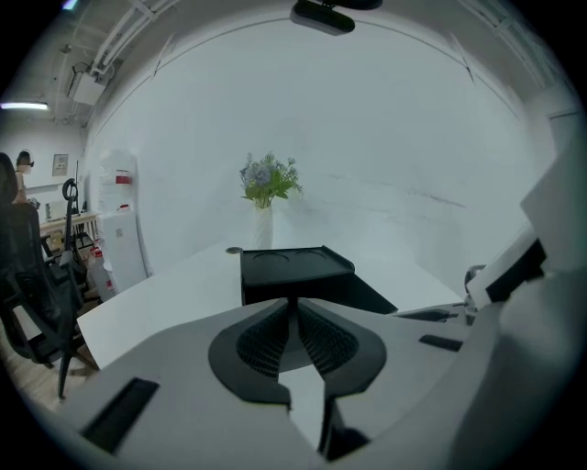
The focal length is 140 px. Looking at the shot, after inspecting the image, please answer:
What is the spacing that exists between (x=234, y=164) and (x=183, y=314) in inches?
22.11

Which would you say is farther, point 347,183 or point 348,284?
point 347,183

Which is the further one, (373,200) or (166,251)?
(166,251)

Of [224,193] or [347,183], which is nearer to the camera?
[347,183]

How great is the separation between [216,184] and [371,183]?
0.65m

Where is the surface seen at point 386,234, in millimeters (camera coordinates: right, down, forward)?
(375, 5, 505)

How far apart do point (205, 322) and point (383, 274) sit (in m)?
0.52

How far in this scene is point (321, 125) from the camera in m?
0.45

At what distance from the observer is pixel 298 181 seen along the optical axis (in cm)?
51.3

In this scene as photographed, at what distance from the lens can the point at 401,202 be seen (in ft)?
1.53

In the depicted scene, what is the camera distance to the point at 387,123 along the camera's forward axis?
1.328 ft

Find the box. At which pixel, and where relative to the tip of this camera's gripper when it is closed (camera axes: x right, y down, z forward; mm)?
(293, 266), offset (-9, 18, 181)

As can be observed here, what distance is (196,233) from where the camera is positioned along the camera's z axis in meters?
0.64

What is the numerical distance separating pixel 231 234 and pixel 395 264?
0.72 metres

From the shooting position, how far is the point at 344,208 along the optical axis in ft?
1.68

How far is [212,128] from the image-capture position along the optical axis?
507 millimetres

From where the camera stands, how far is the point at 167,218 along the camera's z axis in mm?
658

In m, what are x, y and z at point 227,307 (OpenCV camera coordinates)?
(-0.134, 0.149, 0.241)
